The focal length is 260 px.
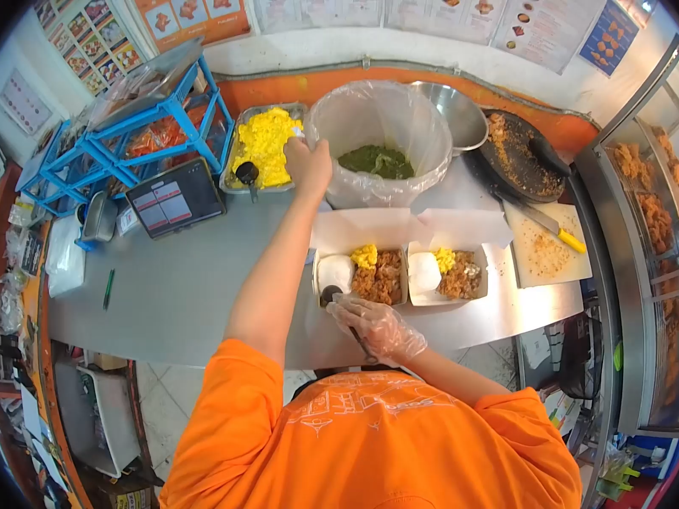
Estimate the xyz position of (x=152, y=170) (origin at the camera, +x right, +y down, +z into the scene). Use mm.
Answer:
(-582, -259, 629)

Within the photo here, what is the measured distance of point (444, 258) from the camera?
0.548 m

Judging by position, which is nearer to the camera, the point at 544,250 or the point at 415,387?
the point at 415,387

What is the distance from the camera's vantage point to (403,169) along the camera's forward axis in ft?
1.958

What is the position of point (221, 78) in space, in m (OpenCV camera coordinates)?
(-0.324, -0.478, 0.540)

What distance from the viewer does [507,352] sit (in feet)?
4.016

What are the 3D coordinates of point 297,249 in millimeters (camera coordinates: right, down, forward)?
(-56, -6, 345)

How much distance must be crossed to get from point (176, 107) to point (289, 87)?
1.241 feet

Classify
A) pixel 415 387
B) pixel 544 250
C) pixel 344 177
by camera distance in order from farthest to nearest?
pixel 544 250, pixel 344 177, pixel 415 387

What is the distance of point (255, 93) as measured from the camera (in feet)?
2.105

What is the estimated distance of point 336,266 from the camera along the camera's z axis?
1.721 ft

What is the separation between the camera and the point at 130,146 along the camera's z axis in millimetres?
482

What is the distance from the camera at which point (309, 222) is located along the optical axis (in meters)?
0.358

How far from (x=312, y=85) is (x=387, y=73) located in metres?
0.220

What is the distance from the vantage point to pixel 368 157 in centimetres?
62.7

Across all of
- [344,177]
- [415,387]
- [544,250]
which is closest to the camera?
[415,387]

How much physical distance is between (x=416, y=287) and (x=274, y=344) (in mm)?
328

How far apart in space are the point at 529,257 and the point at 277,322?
0.621 m

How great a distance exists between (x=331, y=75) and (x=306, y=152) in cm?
42.8

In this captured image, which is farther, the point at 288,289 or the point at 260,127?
the point at 260,127

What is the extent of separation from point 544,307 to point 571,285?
0.358 ft

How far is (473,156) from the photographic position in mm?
655

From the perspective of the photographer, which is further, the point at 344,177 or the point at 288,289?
the point at 344,177
